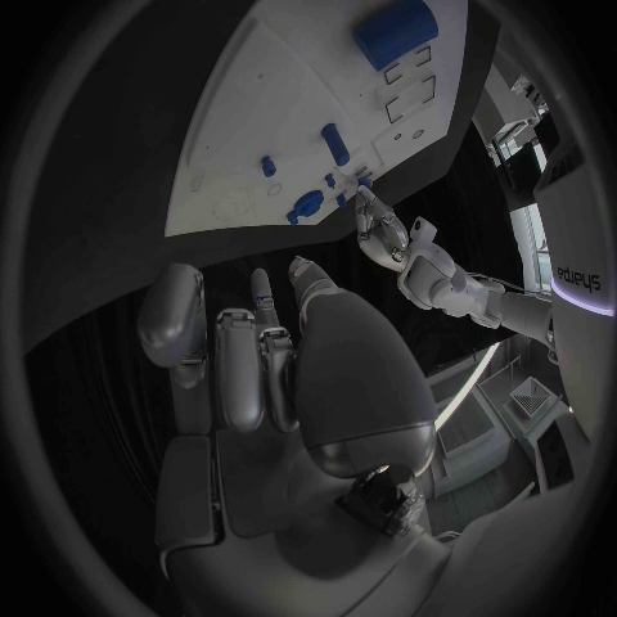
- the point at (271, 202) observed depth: 10.2 inches
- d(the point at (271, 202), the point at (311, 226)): 9.5 inches
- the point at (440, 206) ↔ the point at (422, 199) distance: 7.7 inches
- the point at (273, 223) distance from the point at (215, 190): 6.6 inches
